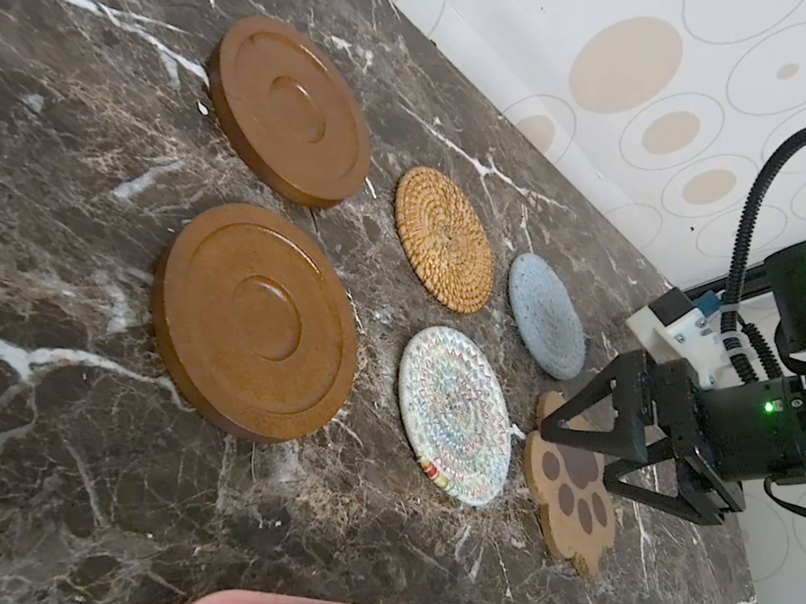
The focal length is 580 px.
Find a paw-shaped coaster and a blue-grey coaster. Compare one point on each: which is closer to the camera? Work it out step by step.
Paw-shaped coaster: pixel (565, 470), depth ~ 43.4 cm
Blue-grey coaster: pixel (542, 306), depth ~ 48.8 cm
Compare the depths: 43.4 < 48.8
Answer: paw-shaped coaster
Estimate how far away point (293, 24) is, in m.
0.37
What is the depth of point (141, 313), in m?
0.24
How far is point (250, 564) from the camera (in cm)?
24.1
